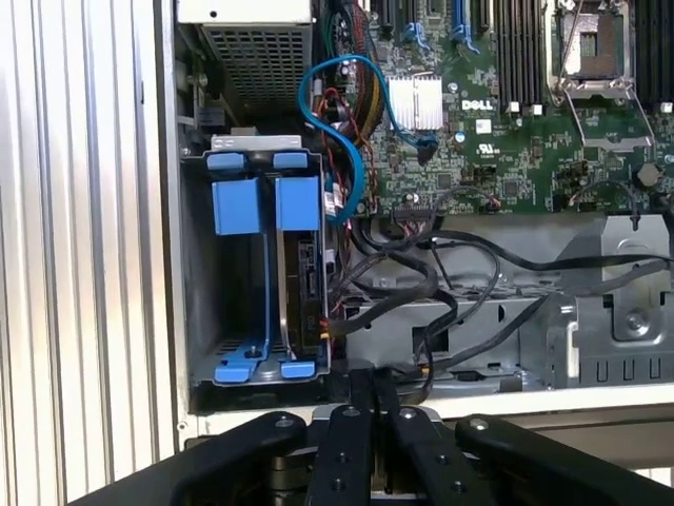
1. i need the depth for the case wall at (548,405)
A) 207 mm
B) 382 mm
A
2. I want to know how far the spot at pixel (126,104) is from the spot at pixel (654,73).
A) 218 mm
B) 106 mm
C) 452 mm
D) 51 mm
C
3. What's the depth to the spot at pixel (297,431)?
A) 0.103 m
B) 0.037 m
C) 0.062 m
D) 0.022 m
A
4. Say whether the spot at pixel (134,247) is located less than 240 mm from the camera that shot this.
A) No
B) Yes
A
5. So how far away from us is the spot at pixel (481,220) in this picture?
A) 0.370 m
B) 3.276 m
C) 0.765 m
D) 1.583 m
A
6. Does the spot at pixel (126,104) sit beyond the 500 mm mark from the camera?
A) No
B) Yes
A
